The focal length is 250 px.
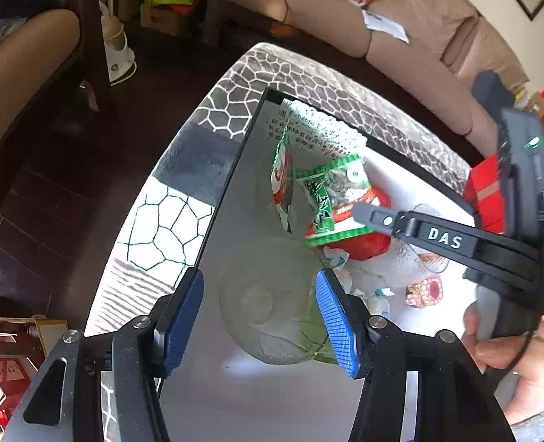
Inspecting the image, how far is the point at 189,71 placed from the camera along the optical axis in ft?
2.791

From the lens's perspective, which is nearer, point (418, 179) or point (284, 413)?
point (284, 413)

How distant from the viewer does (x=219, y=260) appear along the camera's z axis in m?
0.163

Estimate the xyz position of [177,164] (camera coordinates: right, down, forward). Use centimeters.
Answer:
(-11.1, -6.6, 27.3)

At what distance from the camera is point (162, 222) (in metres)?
0.246

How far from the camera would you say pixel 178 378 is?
0.195 m

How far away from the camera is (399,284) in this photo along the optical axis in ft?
1.012

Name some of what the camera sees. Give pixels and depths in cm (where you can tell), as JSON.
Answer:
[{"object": "printed paper", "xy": [321, 132], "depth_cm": 23.3}, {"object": "white table", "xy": [244, 416], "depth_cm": 20.0}, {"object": "clear glass bowl", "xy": [273, 314]}, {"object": "green snack packet", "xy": [333, 201], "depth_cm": 21.7}, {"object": "sofa", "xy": [401, 46], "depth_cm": 74.8}, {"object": "patterned rug", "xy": [163, 229], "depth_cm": 24.4}]

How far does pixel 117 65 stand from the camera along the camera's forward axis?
712 mm

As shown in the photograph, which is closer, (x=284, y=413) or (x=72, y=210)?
(x=284, y=413)

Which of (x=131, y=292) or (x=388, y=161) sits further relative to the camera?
(x=388, y=161)

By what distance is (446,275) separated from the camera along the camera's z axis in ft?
0.981

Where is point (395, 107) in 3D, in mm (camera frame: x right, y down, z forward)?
(297, -263, 496)

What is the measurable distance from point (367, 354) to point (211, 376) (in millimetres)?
199

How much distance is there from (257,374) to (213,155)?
0.255 metres

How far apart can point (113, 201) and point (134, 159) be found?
5.95 inches

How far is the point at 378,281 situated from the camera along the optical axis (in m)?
0.280

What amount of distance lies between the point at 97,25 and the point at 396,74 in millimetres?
1069
